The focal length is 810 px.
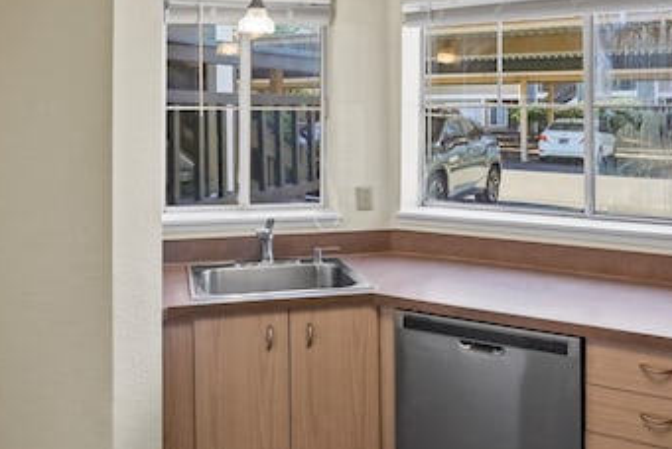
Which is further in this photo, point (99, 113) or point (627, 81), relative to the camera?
point (627, 81)

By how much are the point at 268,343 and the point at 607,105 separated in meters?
1.64

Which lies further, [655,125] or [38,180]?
[655,125]

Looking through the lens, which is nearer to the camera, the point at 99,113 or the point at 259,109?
the point at 99,113

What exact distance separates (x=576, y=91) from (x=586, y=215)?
0.50 metres

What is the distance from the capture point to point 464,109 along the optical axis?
3555mm

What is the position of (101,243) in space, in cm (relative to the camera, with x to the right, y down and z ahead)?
(-70, 6, 240)

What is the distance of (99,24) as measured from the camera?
7.78ft

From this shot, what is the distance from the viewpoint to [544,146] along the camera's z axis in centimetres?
338

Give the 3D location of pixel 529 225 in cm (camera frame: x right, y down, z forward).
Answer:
(79, 0, 329)

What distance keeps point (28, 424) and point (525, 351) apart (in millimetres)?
1619

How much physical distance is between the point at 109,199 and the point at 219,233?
1037 mm

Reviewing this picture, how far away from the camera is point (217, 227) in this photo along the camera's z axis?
134 inches

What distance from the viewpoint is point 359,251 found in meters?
3.59

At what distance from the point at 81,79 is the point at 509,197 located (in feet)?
6.13

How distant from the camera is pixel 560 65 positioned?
10.8 ft

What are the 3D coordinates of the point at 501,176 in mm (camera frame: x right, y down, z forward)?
(716, -208, 3499)

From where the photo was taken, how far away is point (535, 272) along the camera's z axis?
10.6 feet

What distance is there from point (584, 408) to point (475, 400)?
353 mm

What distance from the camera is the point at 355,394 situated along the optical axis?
2.86 metres

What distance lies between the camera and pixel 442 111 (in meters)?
3.60
